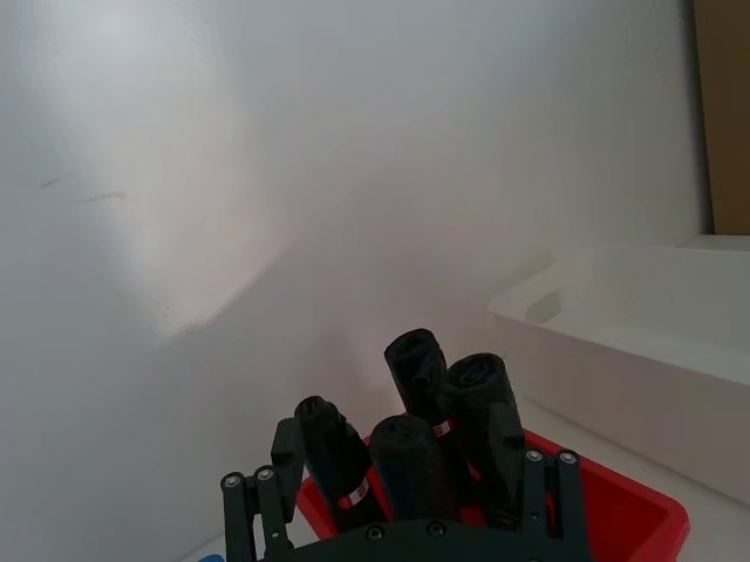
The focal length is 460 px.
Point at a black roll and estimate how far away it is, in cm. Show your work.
Pixel: (404, 450)
Edge pixels: (382, 483), (443, 461)
Apparent size = sqrt((443 - 382)^2 + (483 - 461)^2) = 65 px
Actual size: about 3.6 cm
Depth = focal length * actual size / apparent size = 460 * 3.6 / 65 = 25.5 cm
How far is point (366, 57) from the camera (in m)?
0.488
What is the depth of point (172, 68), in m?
0.406
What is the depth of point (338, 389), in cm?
50.8
